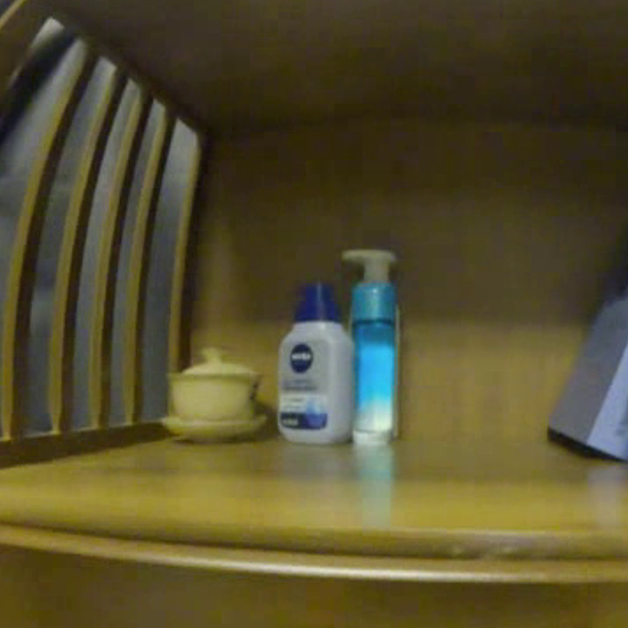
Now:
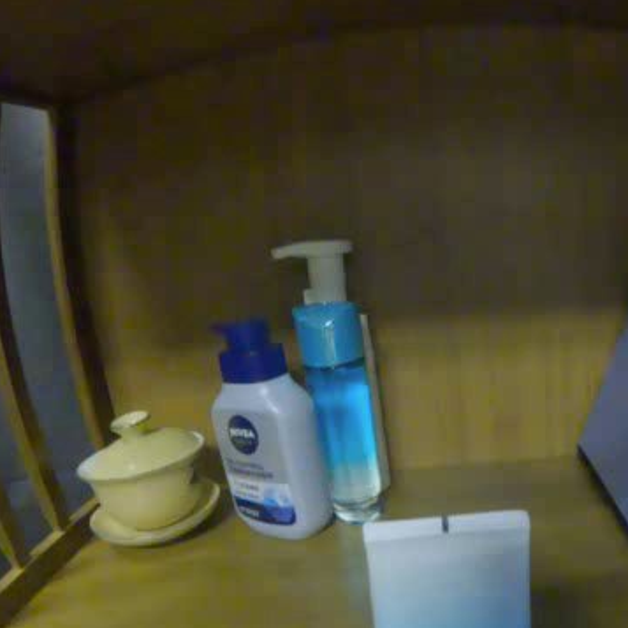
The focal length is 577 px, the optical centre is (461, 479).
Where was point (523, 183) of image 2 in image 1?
[519, 232]
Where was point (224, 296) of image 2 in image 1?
[299, 288]
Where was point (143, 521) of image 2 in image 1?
[205, 414]
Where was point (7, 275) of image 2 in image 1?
[152, 233]
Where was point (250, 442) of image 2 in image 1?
[305, 363]
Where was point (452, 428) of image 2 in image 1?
[451, 404]
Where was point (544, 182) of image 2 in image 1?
[534, 232]
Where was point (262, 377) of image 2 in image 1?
[323, 318]
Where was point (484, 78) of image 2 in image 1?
[500, 159]
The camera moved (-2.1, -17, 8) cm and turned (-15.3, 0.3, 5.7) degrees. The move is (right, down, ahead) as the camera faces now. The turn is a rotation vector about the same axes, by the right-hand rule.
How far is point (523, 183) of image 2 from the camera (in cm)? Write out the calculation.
Same point in image 1: (519, 232)
Lens distortion: too large to triangulate
Depth ≈ 32.0 cm
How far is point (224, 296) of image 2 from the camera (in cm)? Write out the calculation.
Same point in image 1: (299, 288)
Lens distortion: too large to triangulate
Depth ≈ 34.1 cm
